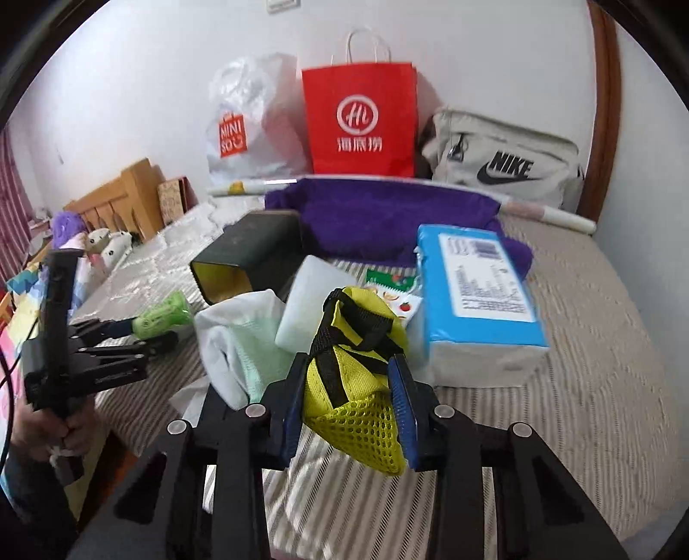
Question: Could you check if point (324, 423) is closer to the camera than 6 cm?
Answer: no

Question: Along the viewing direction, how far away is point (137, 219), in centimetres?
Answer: 80.8 cm

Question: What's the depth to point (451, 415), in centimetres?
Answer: 7.3 cm

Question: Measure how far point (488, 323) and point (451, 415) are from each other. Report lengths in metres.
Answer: 0.103 m

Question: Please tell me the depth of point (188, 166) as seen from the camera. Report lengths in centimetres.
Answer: 72.5 cm

